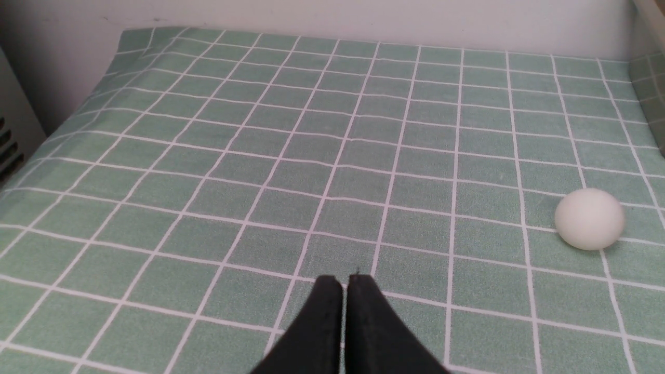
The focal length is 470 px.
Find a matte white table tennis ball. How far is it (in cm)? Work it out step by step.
Pixel: (589, 218)
Edges: (589, 188), (589, 250)
Size in the image = 250 - 188 = 62 px
Actual size ≈ 3.8 cm
Distance = focal length · actual size / size in the image = 470 · 3.8 / 62 = 28.8 cm
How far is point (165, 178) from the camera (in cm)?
34.8
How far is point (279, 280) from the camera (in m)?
0.28
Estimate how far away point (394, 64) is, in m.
0.47
